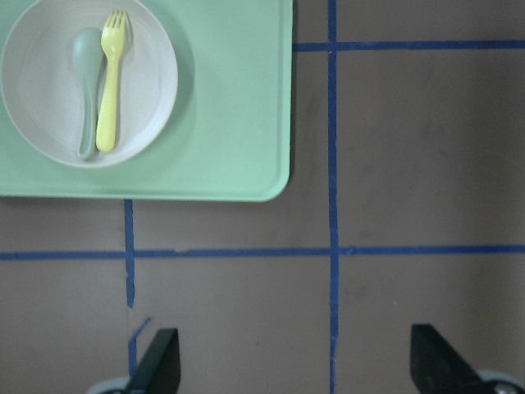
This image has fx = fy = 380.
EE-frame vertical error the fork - 21 centimetres up
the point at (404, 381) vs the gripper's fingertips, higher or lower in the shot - lower
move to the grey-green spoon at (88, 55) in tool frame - 22 centimetres to the left, 19 centimetres up, 29 centimetres forward
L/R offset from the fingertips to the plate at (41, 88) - 28 centimetres to the left
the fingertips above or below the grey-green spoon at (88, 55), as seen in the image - below
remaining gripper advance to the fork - 29 centimetres
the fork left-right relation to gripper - left
